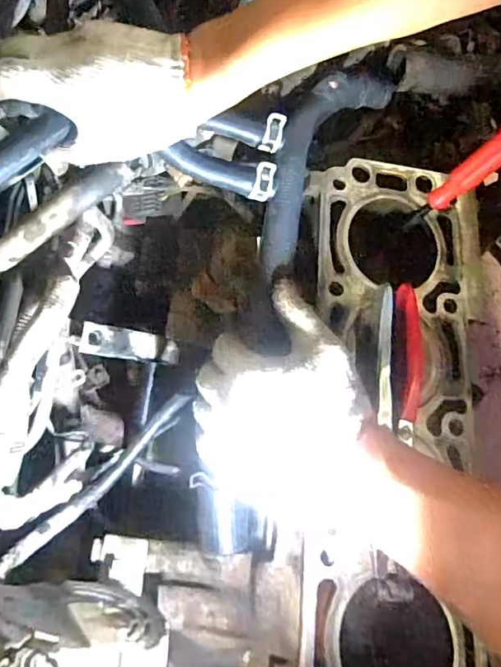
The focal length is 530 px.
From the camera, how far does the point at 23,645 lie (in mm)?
364

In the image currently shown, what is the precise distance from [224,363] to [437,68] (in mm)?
346

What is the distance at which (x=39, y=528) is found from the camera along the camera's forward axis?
495 millimetres

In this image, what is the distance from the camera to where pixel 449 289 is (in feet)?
1.576

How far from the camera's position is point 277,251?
0.448 m

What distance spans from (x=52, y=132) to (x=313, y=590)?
0.368 metres

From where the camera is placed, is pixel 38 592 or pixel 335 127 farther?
pixel 335 127

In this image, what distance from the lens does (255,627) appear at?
49.8 centimetres

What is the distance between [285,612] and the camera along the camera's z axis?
1.571ft

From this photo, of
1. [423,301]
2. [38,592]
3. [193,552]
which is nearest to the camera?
[38,592]

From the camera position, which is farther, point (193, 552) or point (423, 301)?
point (193, 552)

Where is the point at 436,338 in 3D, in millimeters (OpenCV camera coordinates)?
(151, -9, 475)

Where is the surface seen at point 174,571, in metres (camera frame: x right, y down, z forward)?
(-0.071, 0.185, 0.538)

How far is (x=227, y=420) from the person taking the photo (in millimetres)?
423

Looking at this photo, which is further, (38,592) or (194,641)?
(194,641)

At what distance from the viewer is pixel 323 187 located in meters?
0.457

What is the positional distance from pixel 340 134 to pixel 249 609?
414 millimetres

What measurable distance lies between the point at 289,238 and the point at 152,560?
30.5 centimetres

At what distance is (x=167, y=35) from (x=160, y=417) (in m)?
0.354

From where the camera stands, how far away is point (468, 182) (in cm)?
42.6

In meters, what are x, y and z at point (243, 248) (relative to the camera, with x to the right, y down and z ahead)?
(-0.008, -0.090, 0.509)

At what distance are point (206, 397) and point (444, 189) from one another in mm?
255

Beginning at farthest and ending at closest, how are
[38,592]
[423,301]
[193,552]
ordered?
[193,552]
[423,301]
[38,592]
